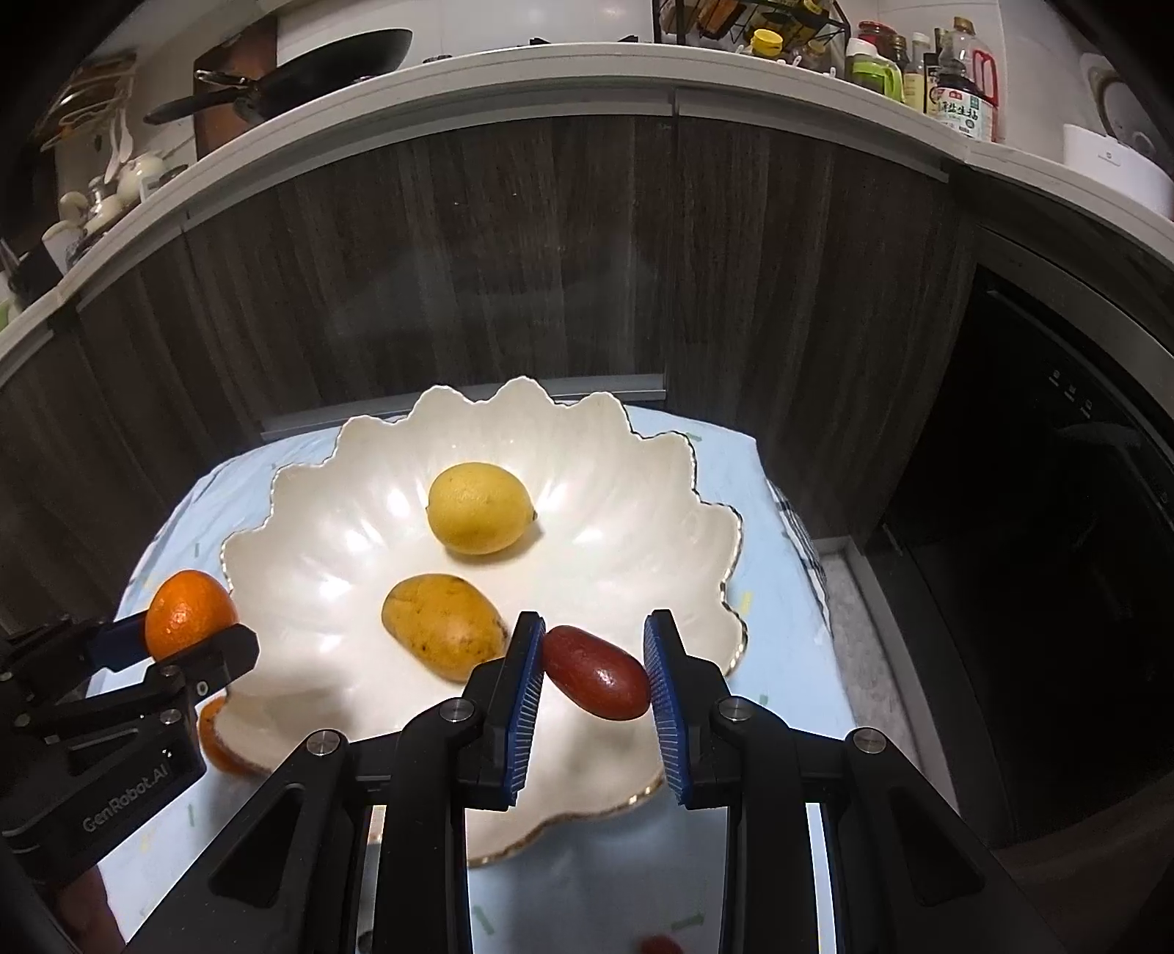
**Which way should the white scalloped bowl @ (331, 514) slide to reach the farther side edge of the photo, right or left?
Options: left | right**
right

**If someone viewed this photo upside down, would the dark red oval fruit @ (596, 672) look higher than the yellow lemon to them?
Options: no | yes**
yes

